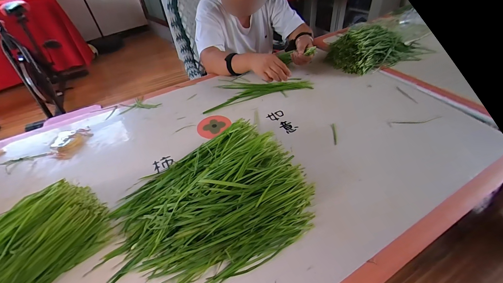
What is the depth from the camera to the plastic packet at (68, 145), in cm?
63.4
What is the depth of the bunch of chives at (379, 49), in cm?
81.6
